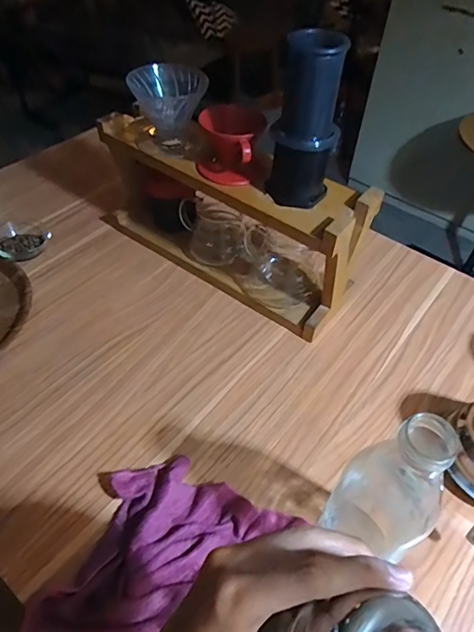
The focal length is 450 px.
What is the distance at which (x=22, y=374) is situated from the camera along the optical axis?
2.132 ft

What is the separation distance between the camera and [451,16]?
6.578ft

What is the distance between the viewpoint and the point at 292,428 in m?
0.612

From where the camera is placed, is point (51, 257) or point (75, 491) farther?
point (51, 257)

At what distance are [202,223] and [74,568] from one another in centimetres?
51.9

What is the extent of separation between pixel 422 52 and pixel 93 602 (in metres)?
2.506

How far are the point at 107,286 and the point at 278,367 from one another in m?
0.328

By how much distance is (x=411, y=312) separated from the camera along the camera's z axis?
761 millimetres

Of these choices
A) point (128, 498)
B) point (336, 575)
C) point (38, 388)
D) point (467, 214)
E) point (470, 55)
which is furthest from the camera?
point (467, 214)

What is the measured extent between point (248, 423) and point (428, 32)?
223.7 centimetres

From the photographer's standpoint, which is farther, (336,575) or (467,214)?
(467,214)

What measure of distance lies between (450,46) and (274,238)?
198.0 cm

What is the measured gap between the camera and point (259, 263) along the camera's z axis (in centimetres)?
76.4

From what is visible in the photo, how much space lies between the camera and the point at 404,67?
7.330ft

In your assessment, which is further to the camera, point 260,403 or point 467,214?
point 467,214

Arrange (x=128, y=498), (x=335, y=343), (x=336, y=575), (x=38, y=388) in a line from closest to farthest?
(x=336, y=575) → (x=128, y=498) → (x=38, y=388) → (x=335, y=343)

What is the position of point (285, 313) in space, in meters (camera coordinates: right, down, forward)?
(0.078, -0.004, 0.724)

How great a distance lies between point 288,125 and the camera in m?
0.543

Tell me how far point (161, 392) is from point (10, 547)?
0.248 metres

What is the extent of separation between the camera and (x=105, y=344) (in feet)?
2.276

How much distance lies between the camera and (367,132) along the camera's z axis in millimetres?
2529

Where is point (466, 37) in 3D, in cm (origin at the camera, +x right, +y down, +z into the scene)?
(102.4, -124.3, 202.0)

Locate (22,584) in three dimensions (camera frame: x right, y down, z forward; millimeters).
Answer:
(-226, 283, 477)
